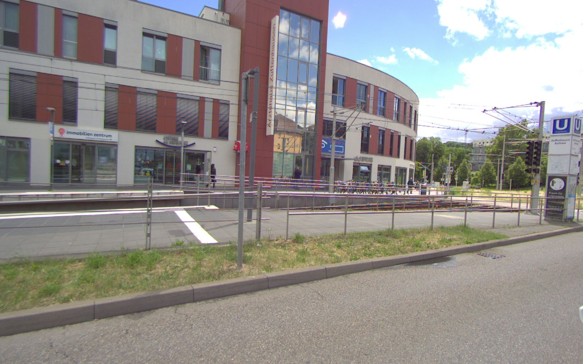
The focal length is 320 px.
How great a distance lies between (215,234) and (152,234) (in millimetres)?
1218

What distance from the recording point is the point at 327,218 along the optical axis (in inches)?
350

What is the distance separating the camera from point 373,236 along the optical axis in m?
7.06

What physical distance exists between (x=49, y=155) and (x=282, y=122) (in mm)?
16093

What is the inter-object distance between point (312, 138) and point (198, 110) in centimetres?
1009

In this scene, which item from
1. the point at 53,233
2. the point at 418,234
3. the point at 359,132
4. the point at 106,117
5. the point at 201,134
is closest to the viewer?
the point at 53,233

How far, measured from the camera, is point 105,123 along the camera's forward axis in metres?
21.2

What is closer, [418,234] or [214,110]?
[418,234]

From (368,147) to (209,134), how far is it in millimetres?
16944

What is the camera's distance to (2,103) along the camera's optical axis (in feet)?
61.0

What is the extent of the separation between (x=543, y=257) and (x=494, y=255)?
3.15ft

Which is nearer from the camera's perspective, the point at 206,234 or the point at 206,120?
the point at 206,234

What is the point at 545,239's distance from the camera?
840cm

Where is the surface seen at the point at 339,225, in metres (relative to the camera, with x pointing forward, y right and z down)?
(7.90, 1.20, 1.06)

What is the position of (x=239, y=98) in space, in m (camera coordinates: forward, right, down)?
(4.59, -0.76, -1.17)

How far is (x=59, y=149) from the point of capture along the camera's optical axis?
225 ft

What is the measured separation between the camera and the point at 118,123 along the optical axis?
2144 centimetres

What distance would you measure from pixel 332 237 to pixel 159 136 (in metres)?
19.6

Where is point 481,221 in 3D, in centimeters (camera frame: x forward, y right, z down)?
(1022, 614, 122)

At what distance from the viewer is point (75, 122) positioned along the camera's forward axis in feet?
66.5

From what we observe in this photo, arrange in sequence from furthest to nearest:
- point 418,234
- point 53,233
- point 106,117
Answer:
point 106,117
point 418,234
point 53,233

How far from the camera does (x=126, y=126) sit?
21653 mm
